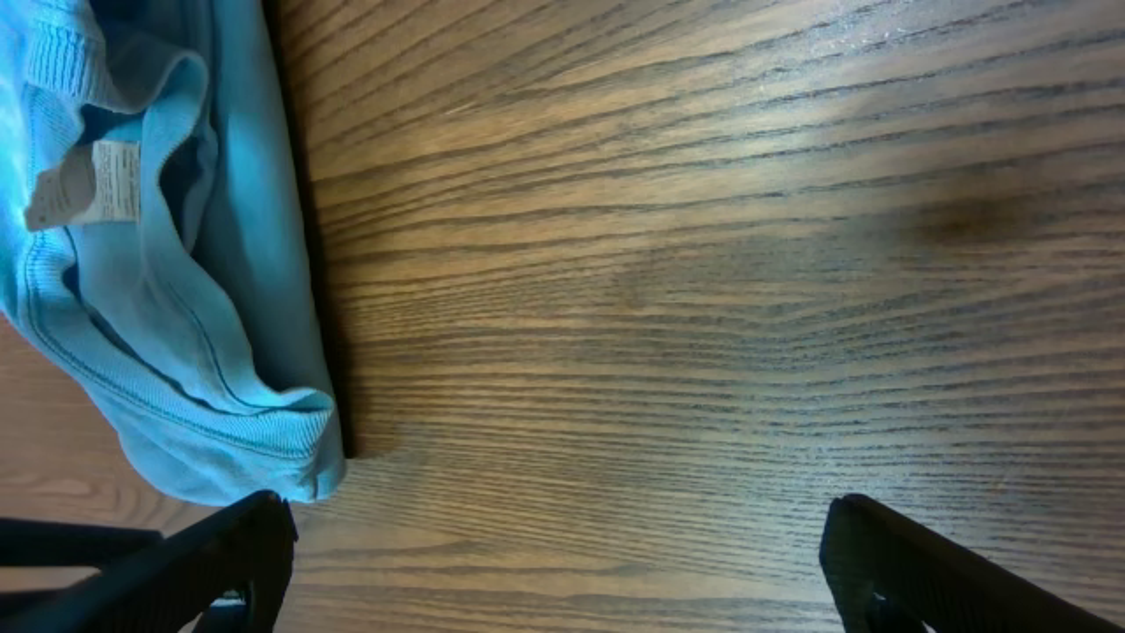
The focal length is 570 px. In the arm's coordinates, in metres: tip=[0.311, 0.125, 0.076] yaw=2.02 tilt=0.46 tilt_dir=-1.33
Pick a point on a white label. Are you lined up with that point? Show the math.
White label: at (88, 192)
Spot straight below the gripper: (687, 347)
Error right in the image ≈ -0.186 m
Error up in the image ≈ 0.040 m
Image right, in the arm's axes = (cos(yaw), sin(yaw)) = (cos(2.02), sin(2.02)) = (-0.434, 0.901)
Image up, in the arm's axes = (-sin(yaw), cos(yaw)) = (-0.901, -0.434)
Move = error right × image right + error up × image up = -0.186 × (-0.434, 0.901) + 0.040 × (-0.901, -0.434) = (0.045, -0.185) m
Target = tip + move = (0.311, 0.125) + (0.045, -0.185) = (0.356, -0.060) m
Distance to move = √(0.045² + (-0.185)²) = 0.190 m
Lined up (within 0.02 m)? 0.190 ≥ 0.02, so no
